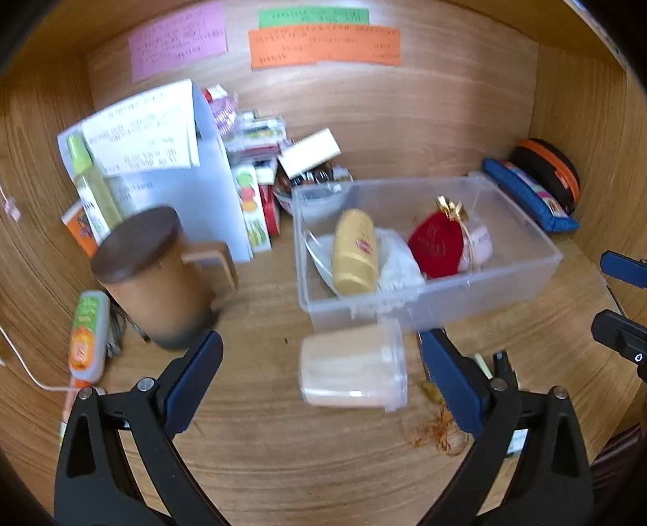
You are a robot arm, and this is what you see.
point-to-point distance the brown lidded mug @ <160, 275>–the spot at pixel <449, 262> = 24.0cm
point-to-point distance the spot at pixel <419, 92>–the spot at pixel <377, 313> = 33.8cm
point-to-point distance the spot at pixel <160, 304>–the spot at pixel <212, 414> = 9.9cm
point-to-point distance the spot at pixel <425, 303>–the spot at pixel <290, 425> = 13.8cm
camera range to the spot at pixel <425, 303> = 17.3cm
the brown lidded mug @ <160, 275> camera distance = 15.1cm
the spot at pixel <419, 92>/the spot at pixel <212, 414> farther from lens = the spot at pixel <419, 92>
